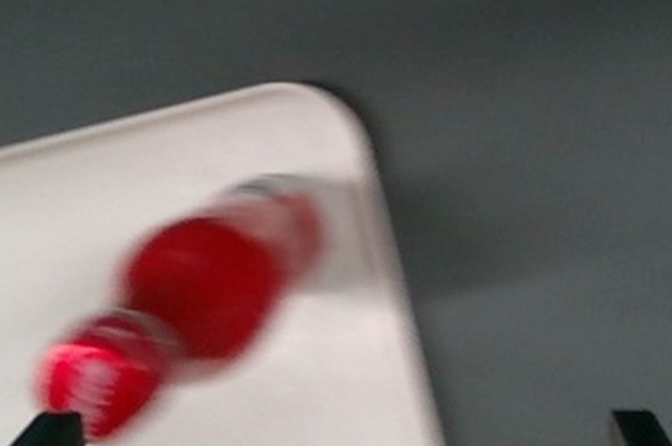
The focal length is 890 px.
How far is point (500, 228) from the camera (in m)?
0.383
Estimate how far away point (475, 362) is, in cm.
38.8
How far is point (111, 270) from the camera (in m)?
0.392
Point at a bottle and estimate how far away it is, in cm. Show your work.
Location: (205, 283)
Endpoints: (131, 254), (234, 357)
Apparent size = √((234 - 131)² + (357 - 254)²) = 146 px
Actual size ≈ 4.1 cm
Distance from the camera = focal length · actual size / apparent size = 890 · 4.1 / 146 = 25.0 cm
